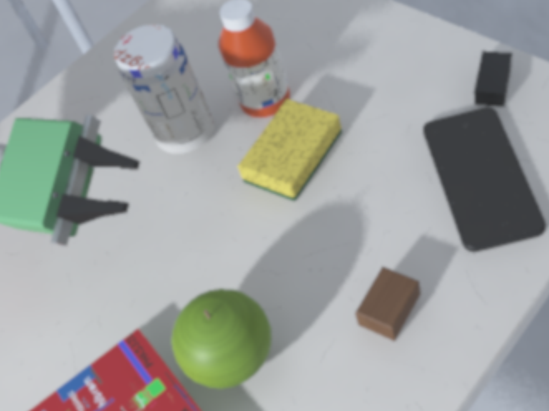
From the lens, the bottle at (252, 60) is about 735 millimeters away.
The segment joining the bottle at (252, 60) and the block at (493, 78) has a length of 236 millimeters.
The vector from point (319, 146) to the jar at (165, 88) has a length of 153 millimeters.
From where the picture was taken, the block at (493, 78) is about 738 millimeters away.
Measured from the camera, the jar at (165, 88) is 715 millimeters away.
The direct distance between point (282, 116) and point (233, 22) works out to 104 millimeters.
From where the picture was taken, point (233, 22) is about 712 millimeters away.
